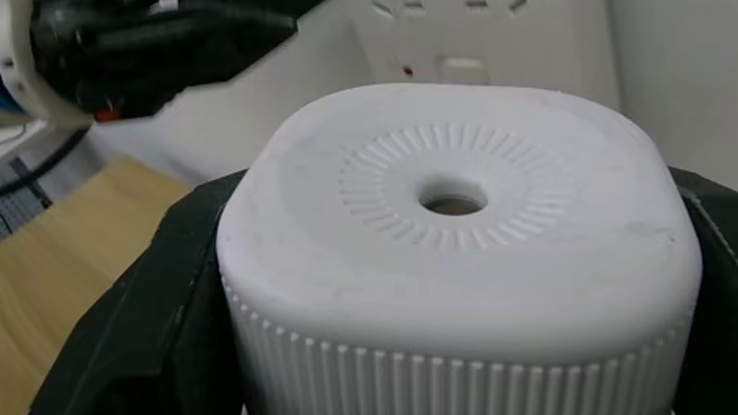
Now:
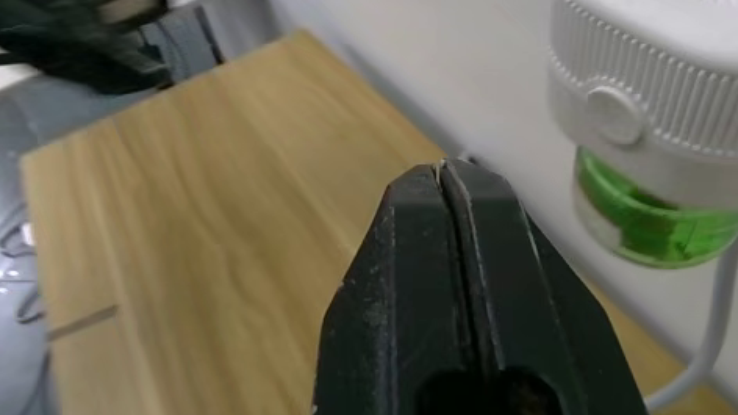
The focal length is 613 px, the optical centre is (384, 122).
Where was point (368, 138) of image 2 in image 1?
hidden
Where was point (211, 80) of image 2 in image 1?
[34, 229]
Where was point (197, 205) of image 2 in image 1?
[37, 359]
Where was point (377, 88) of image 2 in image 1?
hidden
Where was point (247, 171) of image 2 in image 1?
hidden
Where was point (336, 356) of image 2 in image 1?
on the gripper
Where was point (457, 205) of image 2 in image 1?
on the gripper
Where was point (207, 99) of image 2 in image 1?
[30, 248]
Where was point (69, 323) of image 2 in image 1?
out of view
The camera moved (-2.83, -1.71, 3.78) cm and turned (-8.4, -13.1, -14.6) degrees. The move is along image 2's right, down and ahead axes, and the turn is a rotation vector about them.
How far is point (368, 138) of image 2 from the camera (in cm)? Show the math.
Same point in image 1: hidden, so can't triangulate
Estimated depth ≈ 50.8 cm
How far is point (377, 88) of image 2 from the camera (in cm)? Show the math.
Same point in image 1: hidden, so can't triangulate
Estimated depth ≈ 61.5 cm
